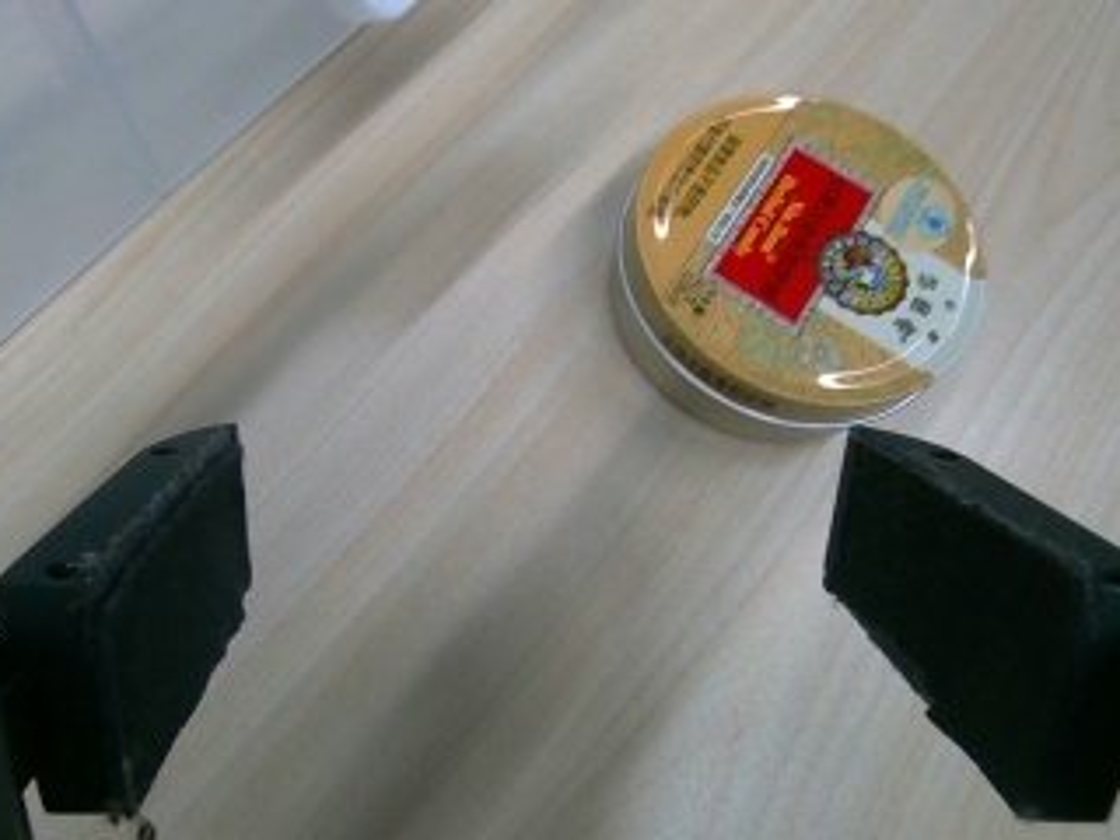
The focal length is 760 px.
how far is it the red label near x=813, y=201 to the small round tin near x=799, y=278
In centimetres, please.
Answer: About 1.8 cm.
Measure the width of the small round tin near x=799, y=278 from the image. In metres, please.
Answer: About 0.071 m.
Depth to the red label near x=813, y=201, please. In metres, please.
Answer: About 0.150 m.
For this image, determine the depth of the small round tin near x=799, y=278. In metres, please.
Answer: About 0.144 m.
